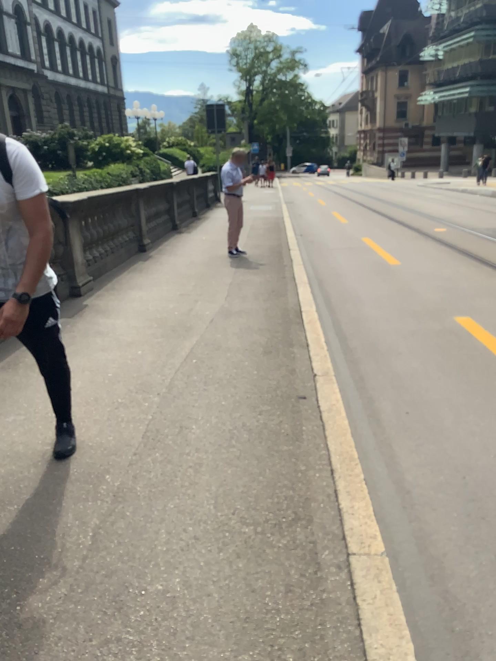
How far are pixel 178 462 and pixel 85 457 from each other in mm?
472

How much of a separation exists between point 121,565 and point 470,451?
188 centimetres

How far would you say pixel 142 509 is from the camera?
2324 mm

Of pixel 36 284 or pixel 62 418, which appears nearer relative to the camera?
pixel 36 284

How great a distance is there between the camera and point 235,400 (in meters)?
3.36

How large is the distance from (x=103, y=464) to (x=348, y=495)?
1.18 metres

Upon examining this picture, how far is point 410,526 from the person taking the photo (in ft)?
7.63

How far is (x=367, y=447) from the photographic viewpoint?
2990 millimetres

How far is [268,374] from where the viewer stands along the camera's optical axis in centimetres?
375

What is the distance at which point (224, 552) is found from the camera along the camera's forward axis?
6.76 feet

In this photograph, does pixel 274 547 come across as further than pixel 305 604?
Yes

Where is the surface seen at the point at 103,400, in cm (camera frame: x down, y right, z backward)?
(47, -89, -336)

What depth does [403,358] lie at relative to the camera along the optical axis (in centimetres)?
420

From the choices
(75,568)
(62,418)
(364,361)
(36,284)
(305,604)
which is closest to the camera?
(305,604)

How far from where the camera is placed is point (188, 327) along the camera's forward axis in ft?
15.6

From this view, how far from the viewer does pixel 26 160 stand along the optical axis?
7.21 ft

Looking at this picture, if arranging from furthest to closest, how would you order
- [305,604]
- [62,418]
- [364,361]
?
[364,361] > [62,418] > [305,604]

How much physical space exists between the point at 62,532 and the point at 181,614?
67 cm

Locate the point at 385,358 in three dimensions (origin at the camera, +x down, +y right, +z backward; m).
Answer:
(0.28, 1.07, -4.23)

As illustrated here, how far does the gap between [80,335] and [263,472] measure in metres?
2.57

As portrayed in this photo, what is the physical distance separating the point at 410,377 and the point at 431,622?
2181 mm

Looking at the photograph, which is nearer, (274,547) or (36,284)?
(274,547)

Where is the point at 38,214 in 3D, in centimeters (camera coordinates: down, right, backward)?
(-46, -88, -230)
